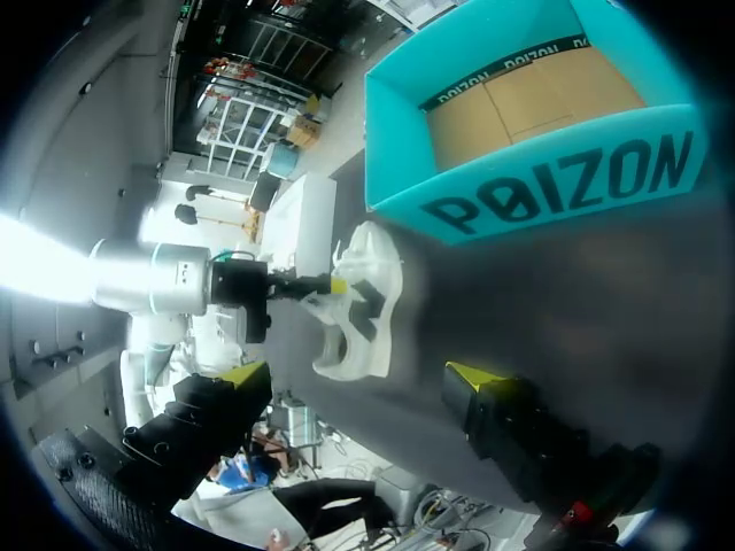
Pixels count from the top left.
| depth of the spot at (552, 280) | 21cm |
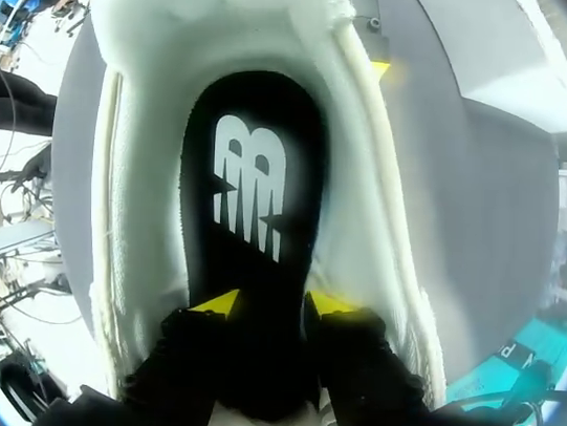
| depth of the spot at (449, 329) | 14cm |
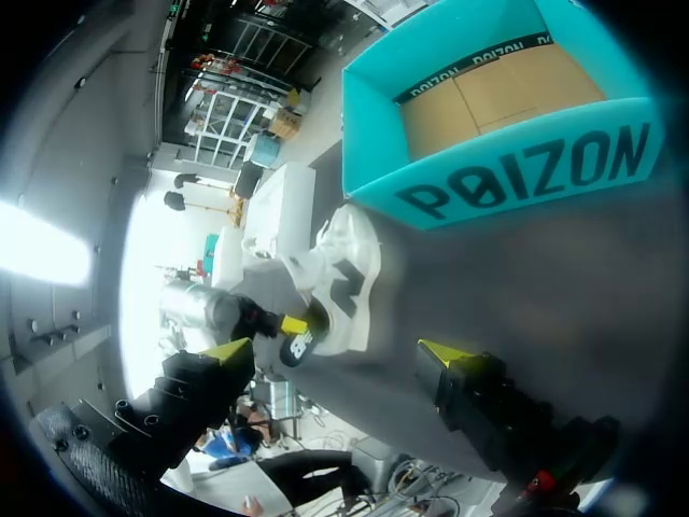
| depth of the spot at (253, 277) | 102cm |
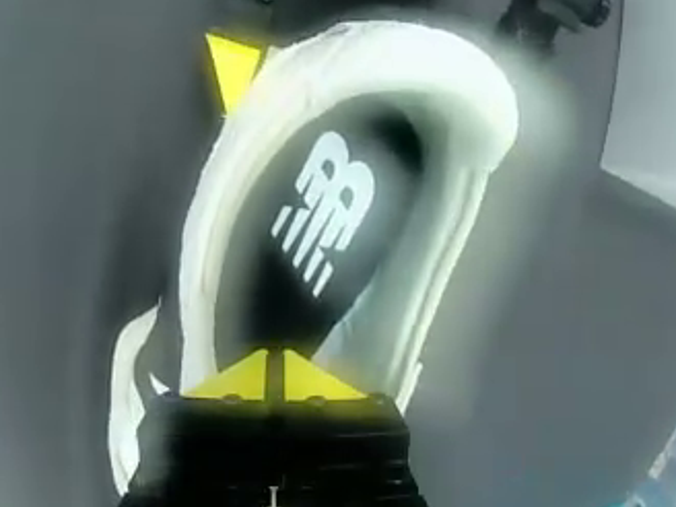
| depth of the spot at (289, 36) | 18cm |
